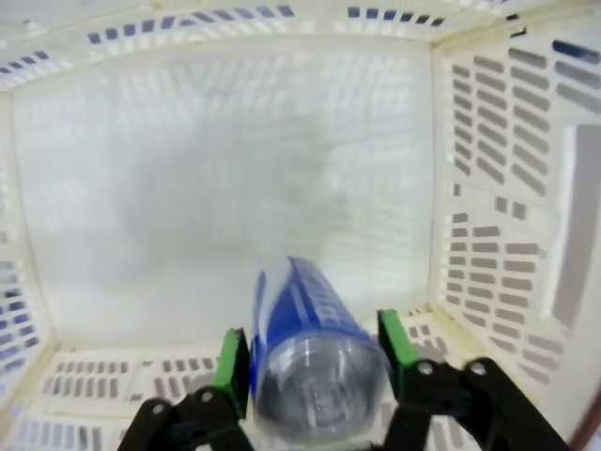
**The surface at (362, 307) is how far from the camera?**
29.3 centimeters.

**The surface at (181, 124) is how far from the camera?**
22.1 centimeters.

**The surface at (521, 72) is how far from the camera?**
14.8 centimeters.

